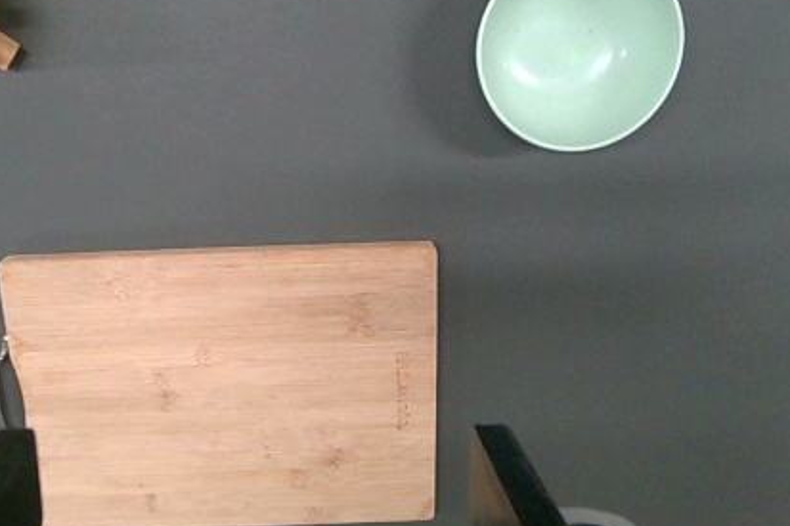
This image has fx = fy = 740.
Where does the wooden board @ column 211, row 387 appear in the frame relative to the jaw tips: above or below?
above

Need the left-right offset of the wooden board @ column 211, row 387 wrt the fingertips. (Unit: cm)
left: 6.3 centimeters

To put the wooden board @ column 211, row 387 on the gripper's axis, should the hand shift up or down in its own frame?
down

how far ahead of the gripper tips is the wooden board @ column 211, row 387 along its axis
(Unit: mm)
about 408 millimeters

